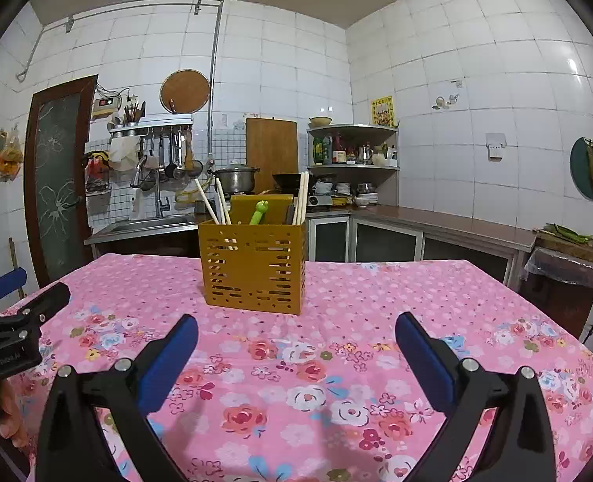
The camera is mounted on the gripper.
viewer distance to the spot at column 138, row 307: 1.1 feet
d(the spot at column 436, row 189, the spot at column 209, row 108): 5.7 feet
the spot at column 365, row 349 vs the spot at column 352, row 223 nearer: The spot at column 365, row 349
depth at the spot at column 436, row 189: 4.9 feet
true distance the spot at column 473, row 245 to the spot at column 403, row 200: 3.3 feet
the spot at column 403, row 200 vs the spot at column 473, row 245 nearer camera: The spot at column 473, row 245
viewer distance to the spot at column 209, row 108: 4.8 feet
